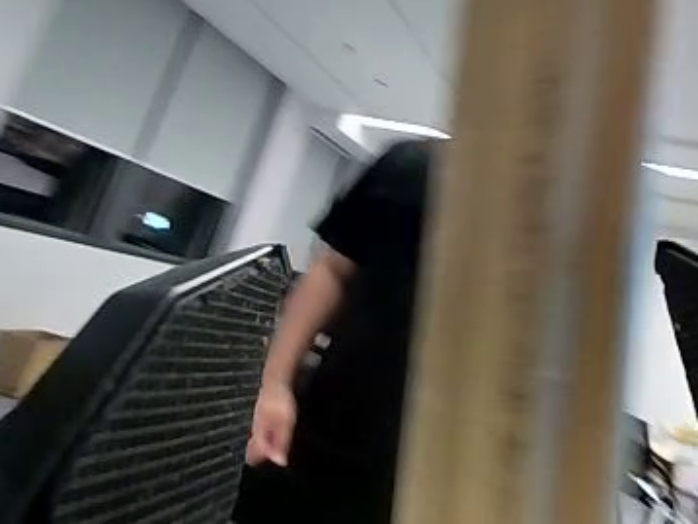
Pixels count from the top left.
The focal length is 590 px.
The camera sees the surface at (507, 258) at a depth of 94 mm.
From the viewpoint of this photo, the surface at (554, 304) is 92 mm away.
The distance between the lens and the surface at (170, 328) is 70 mm.
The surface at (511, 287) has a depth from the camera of 94 mm.
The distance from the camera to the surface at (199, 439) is 78 mm.
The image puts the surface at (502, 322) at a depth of 94 mm.
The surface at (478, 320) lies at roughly 97 mm from the camera.
